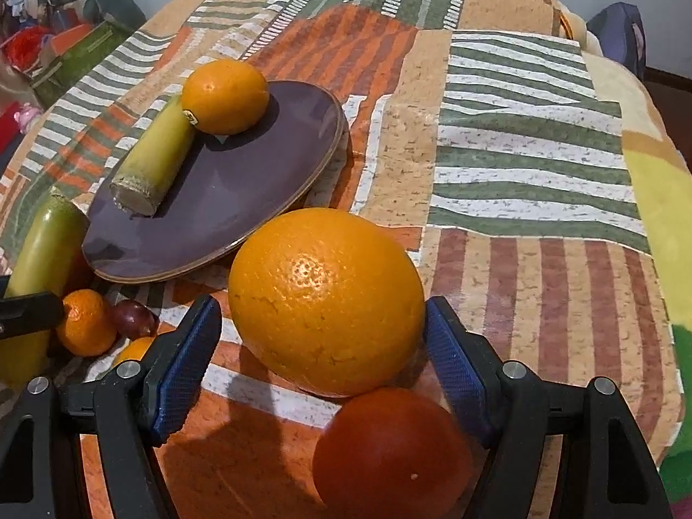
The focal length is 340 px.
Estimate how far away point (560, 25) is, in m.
0.291
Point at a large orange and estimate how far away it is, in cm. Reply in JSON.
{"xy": [324, 294], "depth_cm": 8.9}
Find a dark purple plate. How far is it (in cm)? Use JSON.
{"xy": [233, 184], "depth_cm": 19.9}
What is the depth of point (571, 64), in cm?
20.4
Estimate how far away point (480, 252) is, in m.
0.127
